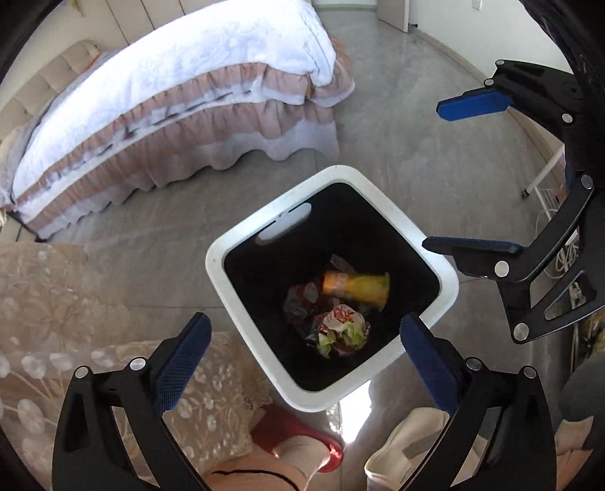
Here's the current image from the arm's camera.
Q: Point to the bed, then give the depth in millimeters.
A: [170, 94], 365 millimetres
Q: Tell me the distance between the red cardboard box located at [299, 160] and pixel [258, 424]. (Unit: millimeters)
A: Not in frame.
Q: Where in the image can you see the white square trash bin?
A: [448, 272]
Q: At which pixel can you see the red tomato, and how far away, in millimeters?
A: Not in this picture.
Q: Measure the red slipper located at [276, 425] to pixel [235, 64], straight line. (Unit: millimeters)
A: 723
